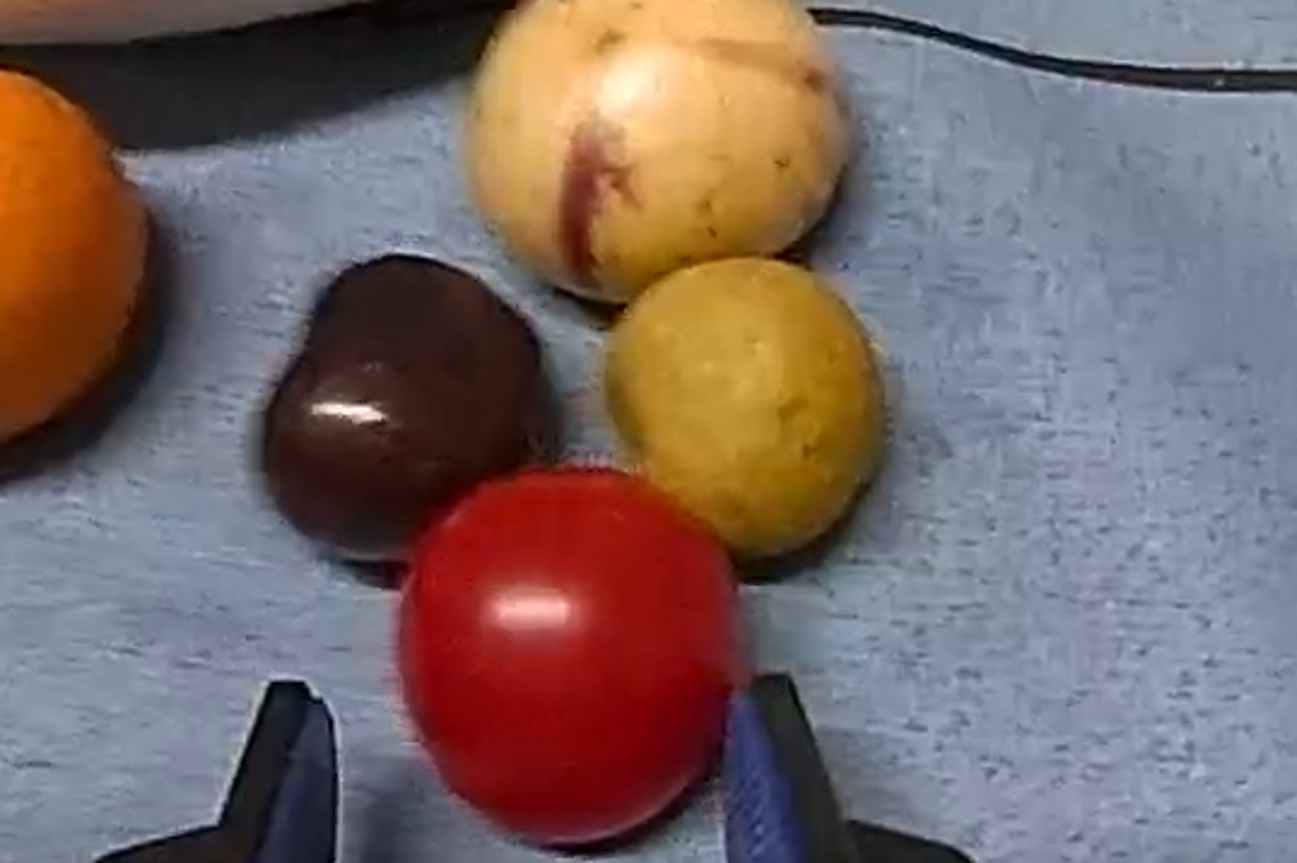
How wide is the round red cherry tomato at pixel (570, 652) where the fingers would close on it in millimeters? Just the number.
Answer: 28
Give me the depth of the dark plum at pixel (406, 406). (Unit: millimeters) Just the number.
Answer: 136
Need depth of the yellow-green fruit at pixel (743, 406) from the camera. (Unit: millimeters) Just the number.
Answer: 131
